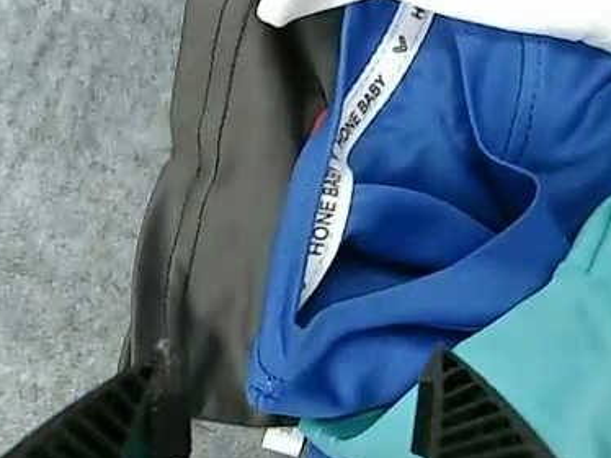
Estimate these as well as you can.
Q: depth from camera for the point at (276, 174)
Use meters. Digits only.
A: 0.213
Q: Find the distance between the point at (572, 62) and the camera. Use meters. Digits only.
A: 0.209
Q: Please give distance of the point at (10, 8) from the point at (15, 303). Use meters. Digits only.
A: 0.092
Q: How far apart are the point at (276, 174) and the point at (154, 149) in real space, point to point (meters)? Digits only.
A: 0.043
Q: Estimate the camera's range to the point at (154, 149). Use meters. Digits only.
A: 0.229
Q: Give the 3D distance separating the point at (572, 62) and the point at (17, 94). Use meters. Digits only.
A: 0.157
